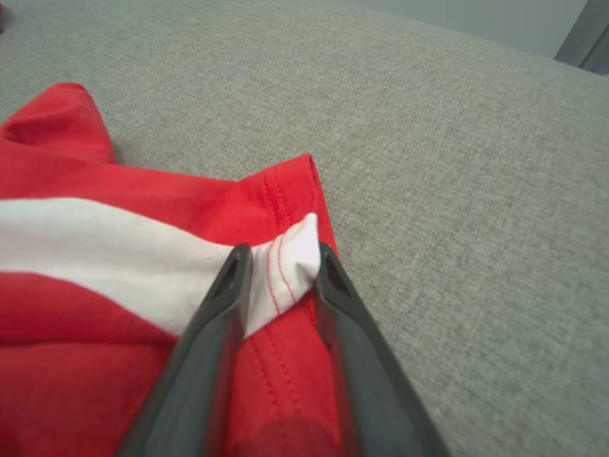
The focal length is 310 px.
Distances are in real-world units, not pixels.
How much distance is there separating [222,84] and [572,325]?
6.56 inches

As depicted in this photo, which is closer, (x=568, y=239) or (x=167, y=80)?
(x=568, y=239)

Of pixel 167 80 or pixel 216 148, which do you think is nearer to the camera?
pixel 216 148

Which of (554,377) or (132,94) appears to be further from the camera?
(132,94)

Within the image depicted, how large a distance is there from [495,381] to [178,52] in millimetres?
213

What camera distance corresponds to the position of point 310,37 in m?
0.191

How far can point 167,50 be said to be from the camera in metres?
0.182

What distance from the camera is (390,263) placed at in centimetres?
9.9

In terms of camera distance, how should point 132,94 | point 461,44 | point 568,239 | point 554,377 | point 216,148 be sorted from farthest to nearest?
point 461,44 → point 132,94 → point 216,148 → point 568,239 → point 554,377

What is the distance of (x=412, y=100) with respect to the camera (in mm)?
151

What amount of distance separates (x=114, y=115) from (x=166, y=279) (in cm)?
10.2

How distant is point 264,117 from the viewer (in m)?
0.141

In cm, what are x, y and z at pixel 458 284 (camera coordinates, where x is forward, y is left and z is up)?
(9.6, -4.5, -1.6)

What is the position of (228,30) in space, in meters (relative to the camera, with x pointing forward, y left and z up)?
(0.198, 0.050, 0.129)

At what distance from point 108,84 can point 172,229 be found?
0.120m

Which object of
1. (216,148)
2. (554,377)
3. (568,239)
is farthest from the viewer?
(216,148)

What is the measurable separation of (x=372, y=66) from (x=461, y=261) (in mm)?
118

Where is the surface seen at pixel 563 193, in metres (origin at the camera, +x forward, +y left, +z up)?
(0.120, -0.092, 0.013)

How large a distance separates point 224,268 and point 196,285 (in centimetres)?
1.4

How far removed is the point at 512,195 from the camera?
11.8 cm

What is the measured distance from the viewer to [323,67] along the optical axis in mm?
167

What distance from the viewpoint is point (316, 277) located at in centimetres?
8.4

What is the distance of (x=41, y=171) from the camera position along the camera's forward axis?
10.0 centimetres
